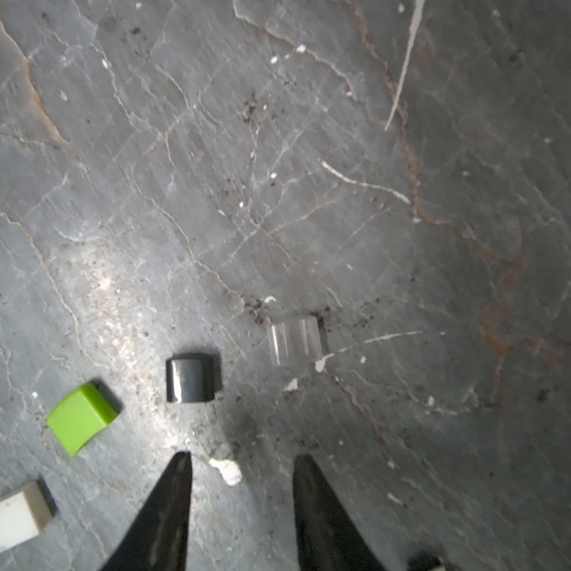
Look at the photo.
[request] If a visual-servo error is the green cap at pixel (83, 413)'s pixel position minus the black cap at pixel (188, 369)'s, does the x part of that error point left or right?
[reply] Left.
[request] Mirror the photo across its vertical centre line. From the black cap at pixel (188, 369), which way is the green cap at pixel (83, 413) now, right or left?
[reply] Right.
